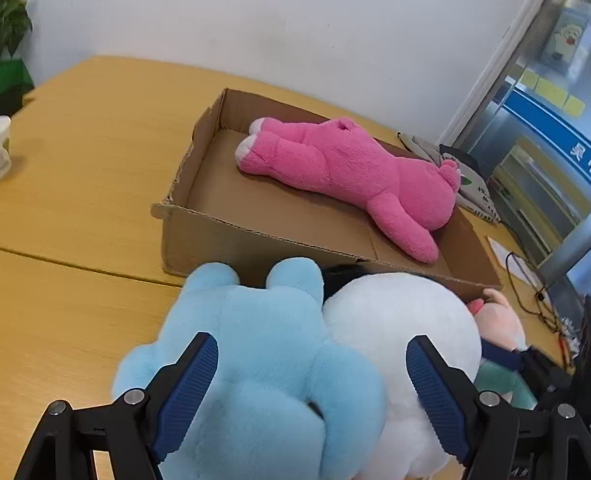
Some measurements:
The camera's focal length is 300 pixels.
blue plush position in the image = column 252, row 384
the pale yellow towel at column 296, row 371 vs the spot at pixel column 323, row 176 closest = no pale yellow towel in this image
